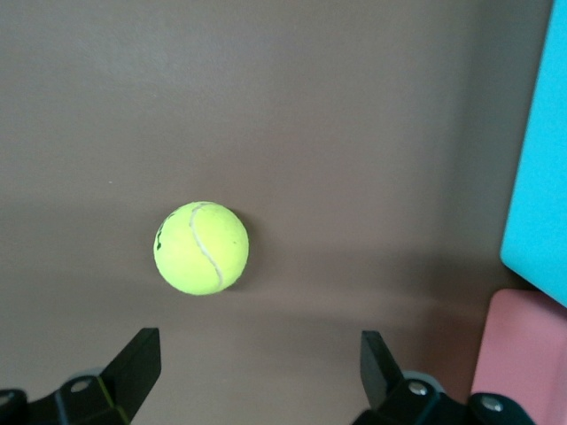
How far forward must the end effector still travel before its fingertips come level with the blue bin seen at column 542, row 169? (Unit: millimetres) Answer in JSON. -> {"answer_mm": 81}
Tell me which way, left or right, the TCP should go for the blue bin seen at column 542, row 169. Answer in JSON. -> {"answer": "right"}
